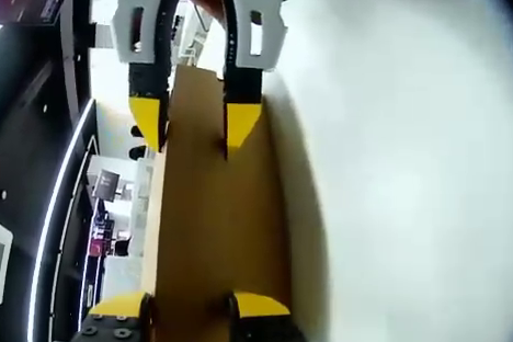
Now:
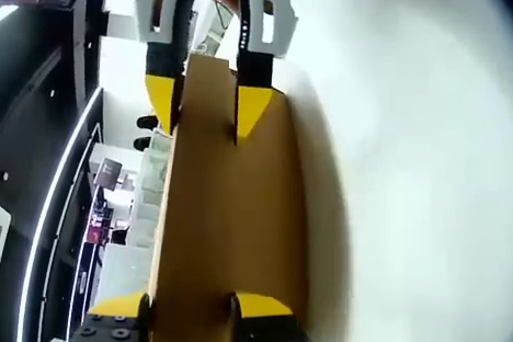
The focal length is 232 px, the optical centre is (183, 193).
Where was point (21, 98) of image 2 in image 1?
[14, 115]
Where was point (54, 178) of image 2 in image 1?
[53, 193]
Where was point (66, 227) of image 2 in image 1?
[68, 241]
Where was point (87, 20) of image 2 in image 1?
[74, 32]
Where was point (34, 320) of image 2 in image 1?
[43, 337]
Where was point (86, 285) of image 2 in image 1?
[93, 298]
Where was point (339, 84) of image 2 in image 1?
[314, 90]
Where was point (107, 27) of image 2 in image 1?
[95, 39]
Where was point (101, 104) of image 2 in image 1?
[95, 116]
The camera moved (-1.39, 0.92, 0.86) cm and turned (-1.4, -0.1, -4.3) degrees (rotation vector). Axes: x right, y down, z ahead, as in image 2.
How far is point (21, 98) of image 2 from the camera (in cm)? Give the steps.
In image 1: (14, 115)
Lens distortion: too large to triangulate
Depth by eye ≈ 230.2 cm
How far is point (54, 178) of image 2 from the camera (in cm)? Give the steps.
In image 1: (53, 193)
Lens distortion: too large to triangulate
Depth by eye ≈ 394.0 cm
